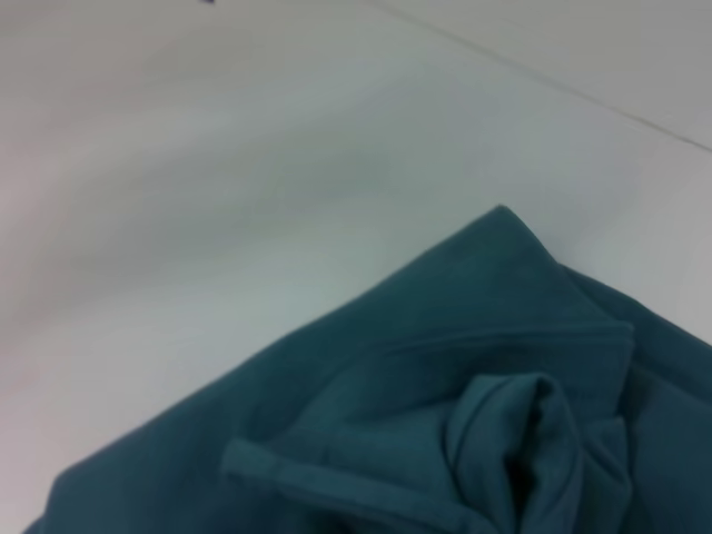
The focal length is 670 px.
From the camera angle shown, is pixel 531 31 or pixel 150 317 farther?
pixel 531 31

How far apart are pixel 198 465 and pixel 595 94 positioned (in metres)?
0.333

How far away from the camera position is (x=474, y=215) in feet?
1.178

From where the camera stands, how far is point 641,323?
0.911 ft

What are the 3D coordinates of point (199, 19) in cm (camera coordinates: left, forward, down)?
(13.2, 55.2, -20.4)

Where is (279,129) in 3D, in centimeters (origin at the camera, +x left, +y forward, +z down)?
(5.3, 43.2, -9.1)

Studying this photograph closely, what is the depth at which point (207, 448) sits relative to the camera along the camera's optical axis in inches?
8.84

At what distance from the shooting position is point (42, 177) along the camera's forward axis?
42.1 cm

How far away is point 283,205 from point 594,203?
0.168m

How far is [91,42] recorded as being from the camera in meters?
0.544

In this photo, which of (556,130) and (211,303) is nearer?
(211,303)

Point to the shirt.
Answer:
[424,422]

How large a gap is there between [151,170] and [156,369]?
0.509 feet

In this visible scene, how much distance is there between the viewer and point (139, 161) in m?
0.423

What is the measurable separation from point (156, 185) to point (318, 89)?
0.131 m

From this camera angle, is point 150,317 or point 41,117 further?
point 41,117

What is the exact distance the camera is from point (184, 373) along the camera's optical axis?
0.997ft

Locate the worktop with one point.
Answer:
[224, 166]

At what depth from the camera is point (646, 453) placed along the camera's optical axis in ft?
0.753
